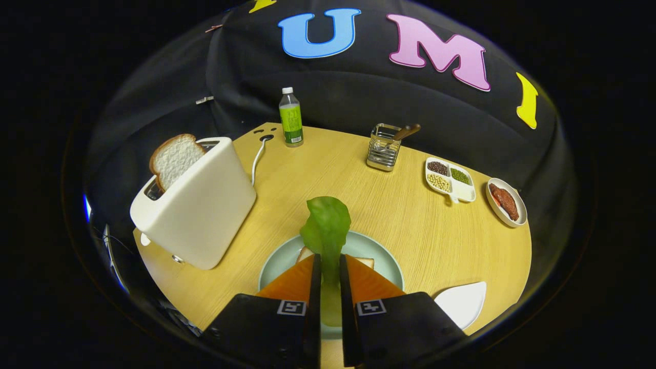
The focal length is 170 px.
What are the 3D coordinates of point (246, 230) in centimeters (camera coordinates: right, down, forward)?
(-16.0, 8.3, 27.6)

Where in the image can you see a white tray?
(464, 302)

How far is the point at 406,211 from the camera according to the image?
320 mm

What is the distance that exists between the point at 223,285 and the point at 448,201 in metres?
0.504

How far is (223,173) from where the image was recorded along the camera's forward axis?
222mm

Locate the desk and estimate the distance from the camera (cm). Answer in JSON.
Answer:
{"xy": [420, 230], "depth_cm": 28.1}

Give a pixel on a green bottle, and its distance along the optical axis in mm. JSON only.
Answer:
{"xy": [290, 118], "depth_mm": 440}

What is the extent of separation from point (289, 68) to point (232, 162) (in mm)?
565

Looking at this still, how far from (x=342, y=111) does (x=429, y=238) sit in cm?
55.9

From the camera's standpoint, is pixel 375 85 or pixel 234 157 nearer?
pixel 234 157

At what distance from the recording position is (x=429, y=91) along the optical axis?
0.380m

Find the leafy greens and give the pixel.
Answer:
(327, 225)

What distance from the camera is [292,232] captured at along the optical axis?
278 millimetres

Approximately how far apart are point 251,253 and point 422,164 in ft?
1.678

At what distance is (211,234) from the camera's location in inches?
7.98

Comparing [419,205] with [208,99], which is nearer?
[419,205]

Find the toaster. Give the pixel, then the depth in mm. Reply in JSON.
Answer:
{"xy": [197, 205], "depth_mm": 176}

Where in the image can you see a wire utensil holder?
[383, 147]

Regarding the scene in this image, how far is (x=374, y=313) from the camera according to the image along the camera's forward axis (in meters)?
0.057

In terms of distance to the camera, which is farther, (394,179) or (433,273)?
(394,179)

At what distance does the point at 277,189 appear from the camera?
36.8 cm

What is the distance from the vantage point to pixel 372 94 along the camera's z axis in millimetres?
474

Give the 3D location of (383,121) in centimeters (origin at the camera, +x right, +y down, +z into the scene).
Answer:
(18.3, -28.7, 53.8)
